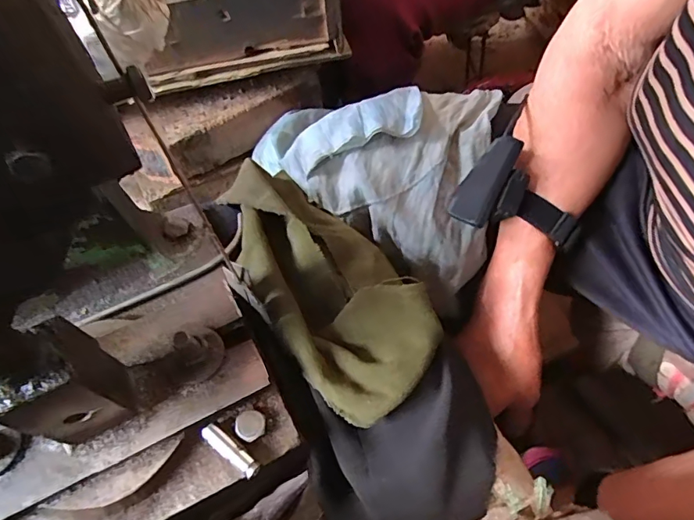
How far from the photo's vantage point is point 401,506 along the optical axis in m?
0.304

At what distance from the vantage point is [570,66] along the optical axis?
34.6 cm

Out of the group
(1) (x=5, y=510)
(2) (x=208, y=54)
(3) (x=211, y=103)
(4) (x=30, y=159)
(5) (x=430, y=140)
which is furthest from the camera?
(3) (x=211, y=103)

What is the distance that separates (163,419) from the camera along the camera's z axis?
0.287m

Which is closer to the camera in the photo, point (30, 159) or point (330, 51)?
point (30, 159)

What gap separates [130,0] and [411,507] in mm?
349

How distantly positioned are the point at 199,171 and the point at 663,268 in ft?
1.444

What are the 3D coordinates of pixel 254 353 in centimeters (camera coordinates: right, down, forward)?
(-6.0, 6.1, 30.6)

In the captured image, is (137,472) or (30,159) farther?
(137,472)

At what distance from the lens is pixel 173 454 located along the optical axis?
11.23 inches

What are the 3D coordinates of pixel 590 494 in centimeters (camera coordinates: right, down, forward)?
(19.9, 19.2, 38.3)

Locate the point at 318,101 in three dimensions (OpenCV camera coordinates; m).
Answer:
(-0.034, -0.190, 0.563)

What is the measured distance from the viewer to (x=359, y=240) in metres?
0.373

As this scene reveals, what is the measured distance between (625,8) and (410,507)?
34.7cm

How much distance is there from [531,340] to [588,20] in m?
0.235

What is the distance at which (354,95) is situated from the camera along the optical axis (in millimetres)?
655

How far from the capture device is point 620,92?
0.352 metres

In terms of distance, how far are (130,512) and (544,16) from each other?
1161 mm

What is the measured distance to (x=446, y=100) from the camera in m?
0.432

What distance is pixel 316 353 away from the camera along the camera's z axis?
1.025 ft

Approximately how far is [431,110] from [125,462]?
352 mm

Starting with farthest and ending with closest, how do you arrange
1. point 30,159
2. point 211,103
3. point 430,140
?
1. point 211,103
2. point 430,140
3. point 30,159

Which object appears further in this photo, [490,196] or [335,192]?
[335,192]
